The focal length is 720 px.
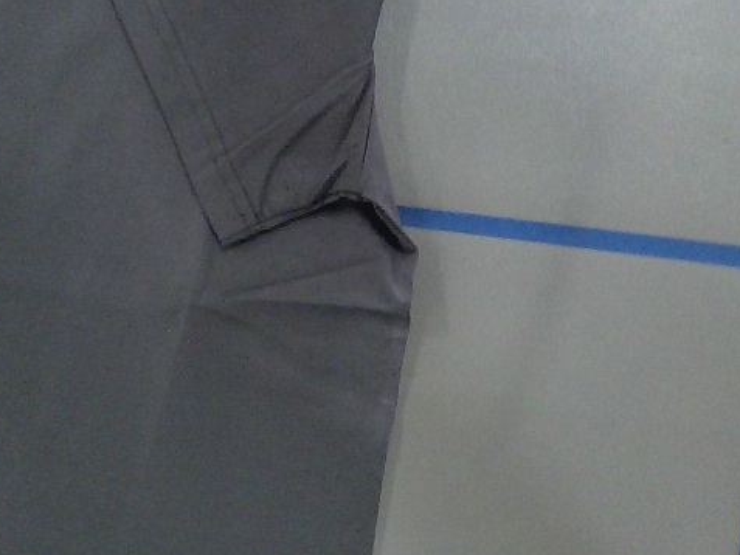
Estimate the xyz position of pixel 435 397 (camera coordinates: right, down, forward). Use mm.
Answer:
(30, 56, 337)

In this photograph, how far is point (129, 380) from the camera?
35.3 cm

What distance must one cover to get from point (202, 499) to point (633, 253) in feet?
0.76

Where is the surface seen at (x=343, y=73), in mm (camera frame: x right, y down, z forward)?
(-13, -97, 336)

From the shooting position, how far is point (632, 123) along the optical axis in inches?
12.68

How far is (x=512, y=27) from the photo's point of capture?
32.8cm

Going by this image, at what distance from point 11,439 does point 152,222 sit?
0.13 metres

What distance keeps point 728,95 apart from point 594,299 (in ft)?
0.36

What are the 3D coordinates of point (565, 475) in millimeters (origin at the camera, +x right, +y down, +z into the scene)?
(89, 90, 330)

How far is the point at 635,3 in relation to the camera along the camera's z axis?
0.32 meters

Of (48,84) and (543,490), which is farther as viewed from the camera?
(48,84)

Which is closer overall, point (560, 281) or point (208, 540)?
point (560, 281)

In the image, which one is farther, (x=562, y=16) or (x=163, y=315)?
(x=163, y=315)

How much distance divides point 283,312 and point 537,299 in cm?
11.9

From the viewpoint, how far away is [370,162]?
333 mm

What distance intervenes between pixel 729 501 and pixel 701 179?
14.4 centimetres

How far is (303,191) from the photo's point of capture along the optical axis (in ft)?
1.11

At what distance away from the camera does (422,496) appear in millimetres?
338

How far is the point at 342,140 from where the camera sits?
335mm

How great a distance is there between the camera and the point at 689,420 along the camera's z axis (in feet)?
1.05

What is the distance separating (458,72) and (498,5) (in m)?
0.04
